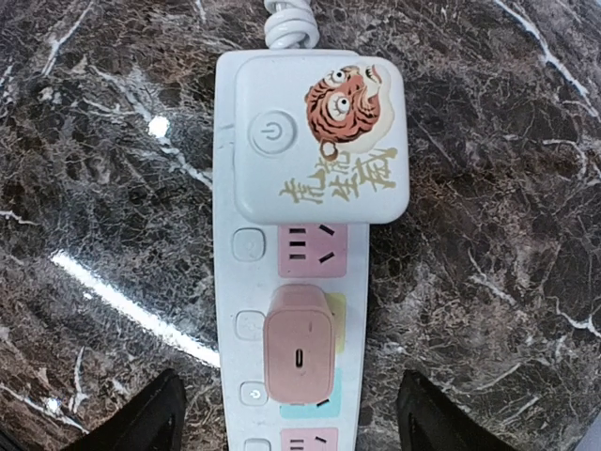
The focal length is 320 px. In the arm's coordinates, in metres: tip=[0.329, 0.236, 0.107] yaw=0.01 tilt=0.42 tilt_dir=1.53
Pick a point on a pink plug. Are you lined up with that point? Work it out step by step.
Pink plug: at (299, 337)
Going straight down, the gripper lands at: (292, 359)
Gap right in the image ~ 0.003 m
Gap up in the image ~ 0.009 m
Image right, in the arm's axes = (cos(yaw), sin(yaw)) = (cos(0.01), sin(0.01)) = (1.000, 0.010)
Image up, in the arm's axes = (-sin(yaw), cos(yaw)) = (-0.010, 1.000)
Move = gap right * image right + gap up * image up = 0.003 * (1.000, 0.010) + 0.009 * (-0.010, 1.000) = (0.003, 0.009) m
Goal = tip + move = (0.329, 0.236) + (0.003, 0.009) = (0.332, 0.245) m
Length of the move = sqrt(0.003**2 + 0.009**2) = 0.009 m
Lined up (within 0.02 m)? 0.009 < 0.02, so yes
